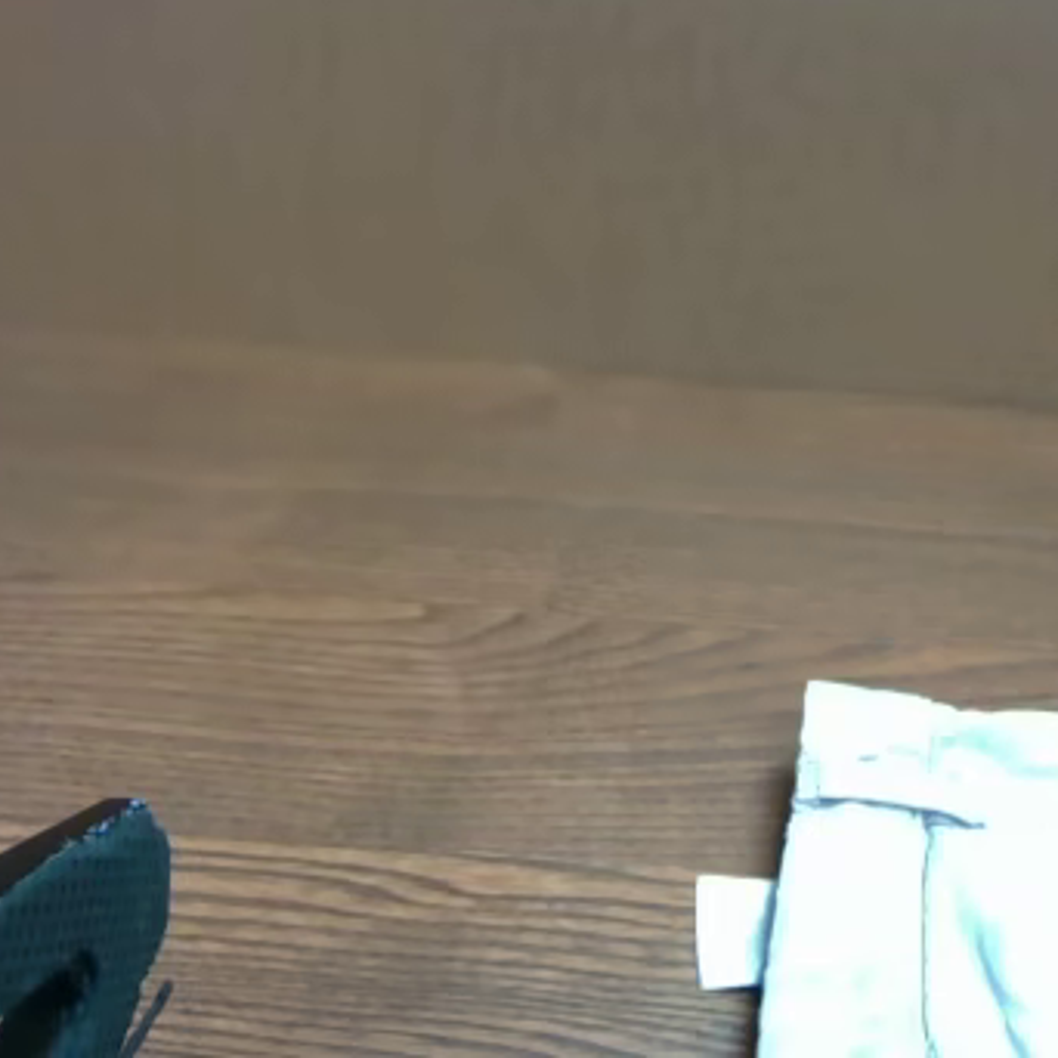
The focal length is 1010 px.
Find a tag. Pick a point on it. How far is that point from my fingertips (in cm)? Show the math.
Where the fingertips would meet: pixel (639, 860), depth ≈ 9.5 cm
Tag: pixel (731, 932), depth ≈ 28.3 cm
Ahead = object depth − fingertip depth = 28.3 − 9.5 = 18.8 cm
Right of the fingertips ≈ 2.4 cm
Down from the fingertips ≈ 8.7 cm
Distance = √(ahead² + right² + down²) = √(18.8² + 2.4² + 8.7²) = 20.9 cm
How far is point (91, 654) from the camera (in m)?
0.36
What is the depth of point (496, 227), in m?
0.57
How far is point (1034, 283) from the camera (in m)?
0.58
